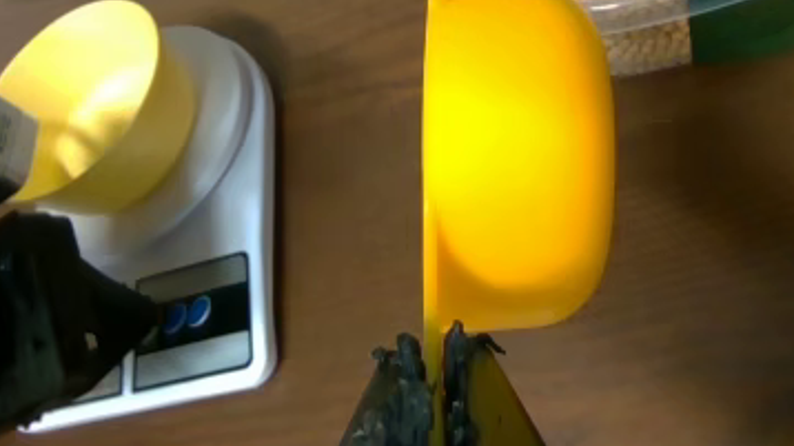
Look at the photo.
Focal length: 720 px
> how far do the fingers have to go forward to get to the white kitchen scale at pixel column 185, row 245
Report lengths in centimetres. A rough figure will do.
24 cm ahead.
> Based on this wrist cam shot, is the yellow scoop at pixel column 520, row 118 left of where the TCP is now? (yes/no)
no
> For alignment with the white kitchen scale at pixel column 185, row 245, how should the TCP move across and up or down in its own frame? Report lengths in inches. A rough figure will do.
Go 5 in left and 5 in down.
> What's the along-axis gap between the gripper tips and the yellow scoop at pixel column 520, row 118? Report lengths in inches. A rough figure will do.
Roughly 1 in ahead of the tips.
